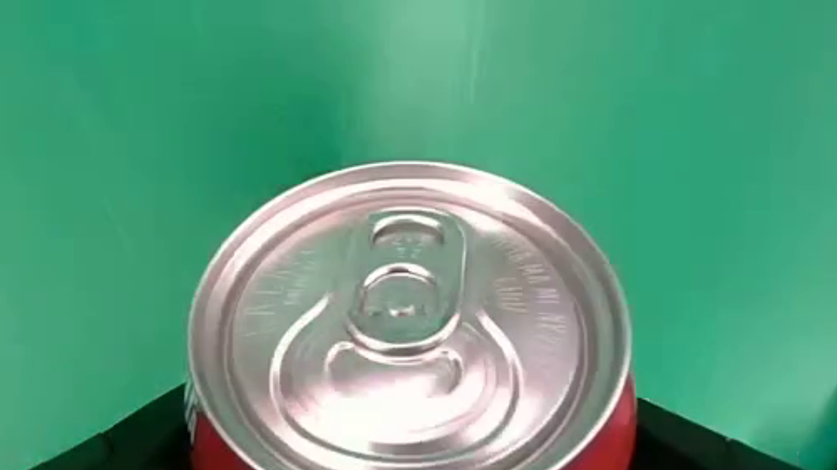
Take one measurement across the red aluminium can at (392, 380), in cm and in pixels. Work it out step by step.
True size ≈ 5.9 cm
Opposite edges: (189, 380), (631, 380)
Size in pixels = 631 − 189 = 442 px
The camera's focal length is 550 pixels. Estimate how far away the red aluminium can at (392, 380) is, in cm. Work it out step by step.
Depth = focal length × true size / size in pixels = 550 × 5.9 / 442 = 7.3 cm
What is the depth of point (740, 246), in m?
0.206
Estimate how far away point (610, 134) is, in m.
0.185
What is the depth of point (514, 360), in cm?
7.4
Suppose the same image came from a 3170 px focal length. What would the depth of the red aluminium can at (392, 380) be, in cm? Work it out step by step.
Depth = focal length × true size / size in pixels = 3170 × 5.9 / 442 = 42.3 cm
